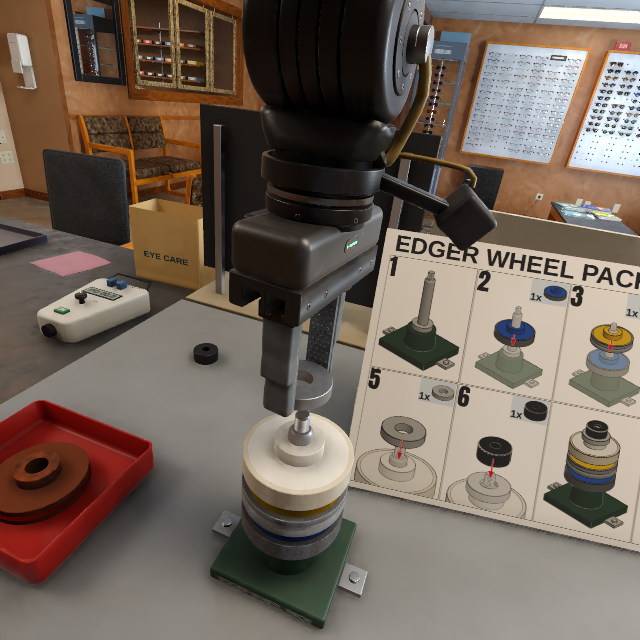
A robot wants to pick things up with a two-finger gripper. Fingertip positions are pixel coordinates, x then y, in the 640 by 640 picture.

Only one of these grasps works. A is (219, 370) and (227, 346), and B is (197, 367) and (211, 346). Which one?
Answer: B

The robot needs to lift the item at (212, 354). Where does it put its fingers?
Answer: [[186, 357], [224, 356]]

